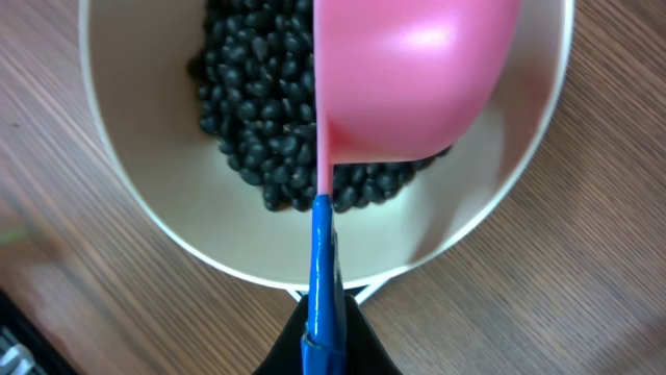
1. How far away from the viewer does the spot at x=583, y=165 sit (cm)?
~18.1 cm.
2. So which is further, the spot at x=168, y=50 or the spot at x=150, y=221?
The spot at x=150, y=221.
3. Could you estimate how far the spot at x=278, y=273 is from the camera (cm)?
~13.7 cm.
